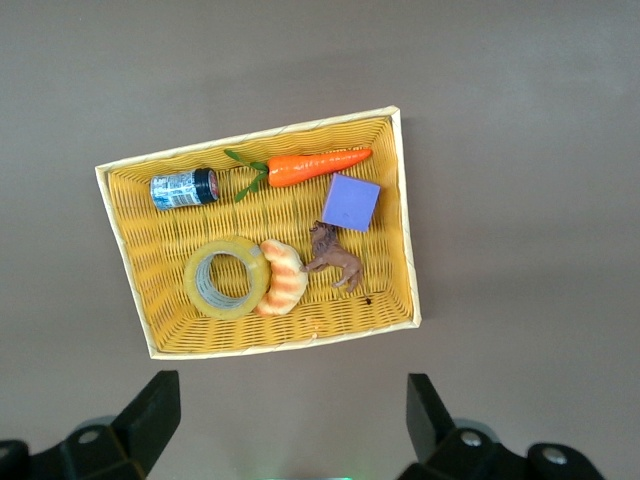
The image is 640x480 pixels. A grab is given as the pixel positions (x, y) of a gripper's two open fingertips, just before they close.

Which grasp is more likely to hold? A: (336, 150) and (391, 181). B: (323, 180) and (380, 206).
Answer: B

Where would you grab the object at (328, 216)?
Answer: [[320, 193], [379, 209]]

